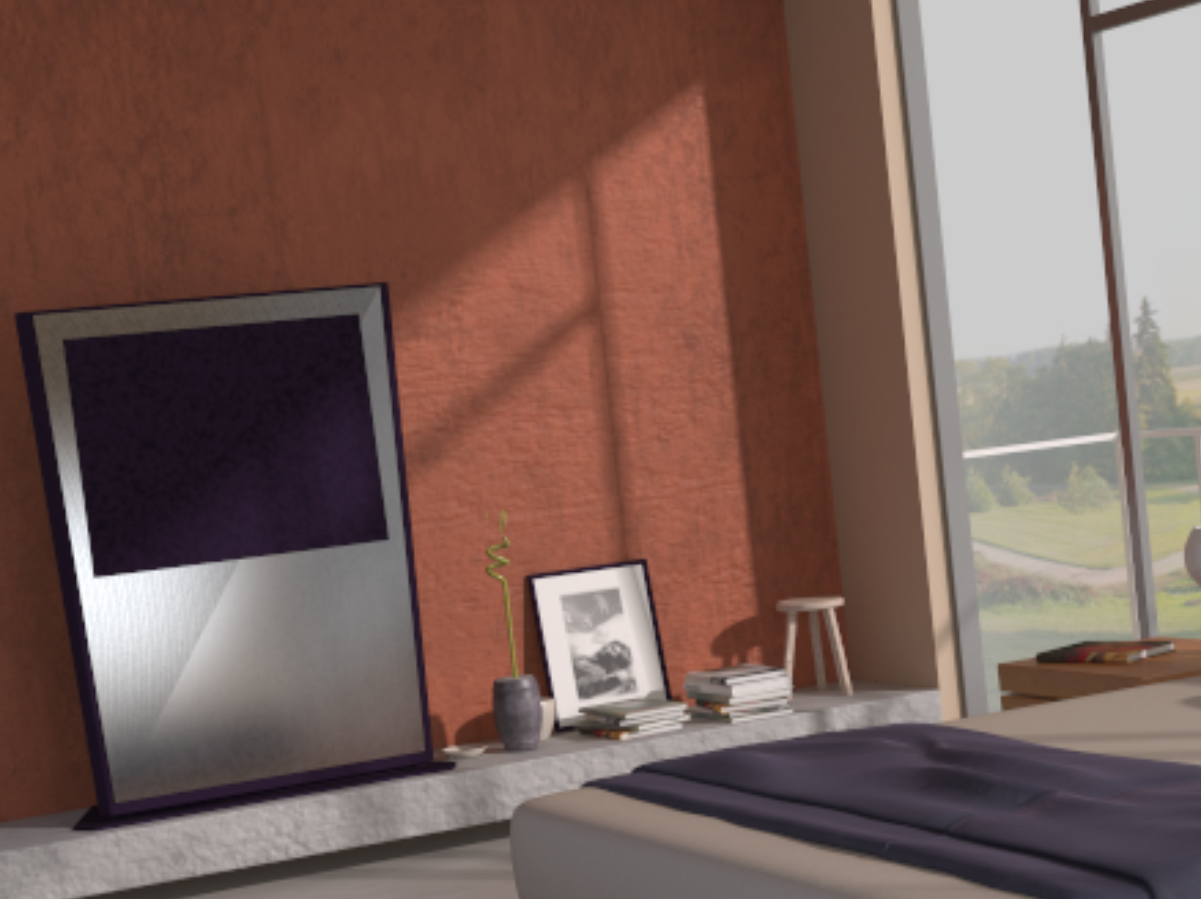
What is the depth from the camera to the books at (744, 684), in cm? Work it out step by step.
Edge pixels: (684, 689), (790, 680)
True span across the line of sight ~ 36.5 cm
Apparent span = sqrt((790 - 684)**2 + (689 - 680)**2) = 106 px
Focal length ~ 2430 px
Distance = focal length * true span / apparent span = 2430 * 36.5 / 106 = 836.7 cm
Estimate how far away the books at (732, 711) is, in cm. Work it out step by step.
Edge pixels: (688, 713), (790, 711)
True span across the line of sight ~ 35.0 cm
Apparent span = sqrt((790 - 688)**2 + (713 - 711)**2) = 102 px
Distance = focal length * true span / apparent span = 2430 * 35.0 / 102 = 833.8 cm
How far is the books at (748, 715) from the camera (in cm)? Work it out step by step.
Edge pixels: (688, 715), (791, 713)
True span across the line of sight ~ 35.7 cm
Apparent span = sqrt((791 - 688)**2 + (715 - 713)**2) = 103 px
Distance = focal length * true span / apparent span = 2430 * 35.7 / 103 = 842.2 cm
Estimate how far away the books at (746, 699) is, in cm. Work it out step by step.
Edge pixels: (687, 694), (790, 700)
True span across the line of sight ~ 35.5 cm
Apparent span = sqrt((790 - 687)**2 + (700 - 694)**2) = 103 px
Distance = focal length * true span / apparent span = 2430 * 35.5 / 103 = 837.5 cm
